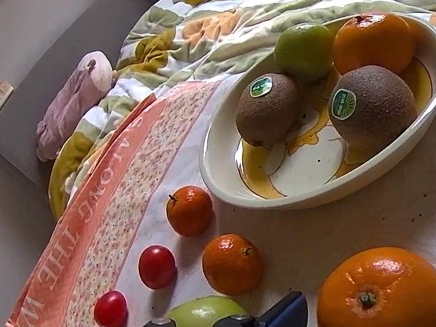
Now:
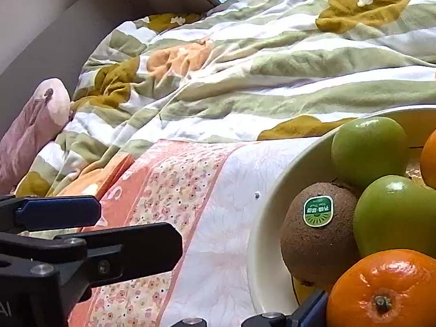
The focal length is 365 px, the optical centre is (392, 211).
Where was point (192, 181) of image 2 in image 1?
[194, 102]
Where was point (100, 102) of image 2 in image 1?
[139, 69]
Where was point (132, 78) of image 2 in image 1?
[169, 46]
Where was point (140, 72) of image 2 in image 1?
[176, 40]
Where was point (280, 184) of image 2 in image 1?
[240, 82]
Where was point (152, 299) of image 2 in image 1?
[149, 187]
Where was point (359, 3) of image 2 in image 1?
out of view
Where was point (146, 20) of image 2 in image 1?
out of view
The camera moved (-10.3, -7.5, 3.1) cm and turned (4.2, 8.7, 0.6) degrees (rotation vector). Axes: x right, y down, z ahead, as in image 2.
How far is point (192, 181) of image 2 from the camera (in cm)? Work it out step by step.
Same point in image 1: (194, 102)
Lens distortion: too large to triangulate
Estimated depth ≈ 32.1 cm
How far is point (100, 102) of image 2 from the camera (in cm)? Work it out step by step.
Same point in image 1: (139, 69)
Lens distortion: too large to triangulate
Estimated depth ≈ 78.6 cm
